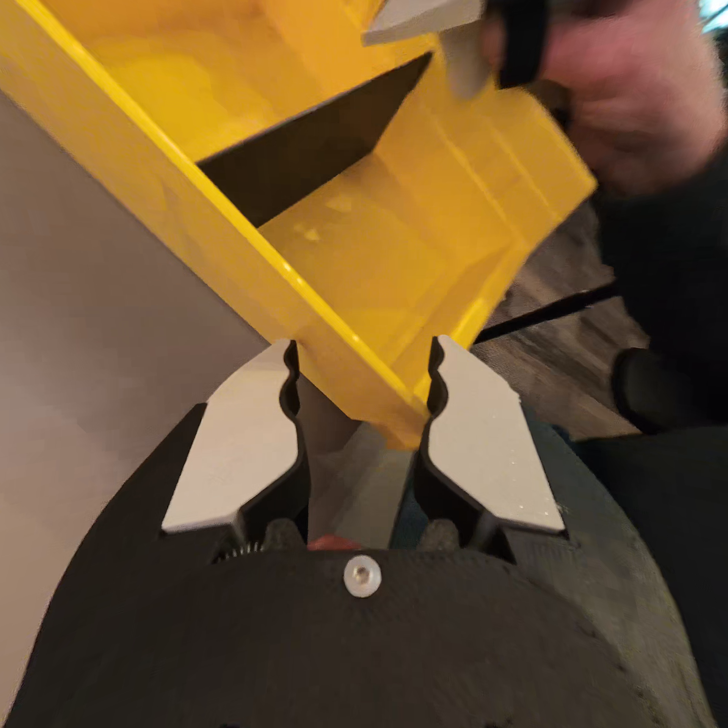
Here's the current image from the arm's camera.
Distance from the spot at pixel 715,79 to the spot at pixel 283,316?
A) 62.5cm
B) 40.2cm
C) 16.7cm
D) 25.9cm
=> D
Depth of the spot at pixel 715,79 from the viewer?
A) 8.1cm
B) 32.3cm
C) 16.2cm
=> C
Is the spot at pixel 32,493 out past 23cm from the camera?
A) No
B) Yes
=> A
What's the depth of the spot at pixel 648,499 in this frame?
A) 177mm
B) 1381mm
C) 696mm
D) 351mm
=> A
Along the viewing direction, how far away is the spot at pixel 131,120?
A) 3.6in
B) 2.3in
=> A
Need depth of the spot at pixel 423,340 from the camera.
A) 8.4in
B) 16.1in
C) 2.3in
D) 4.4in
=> A
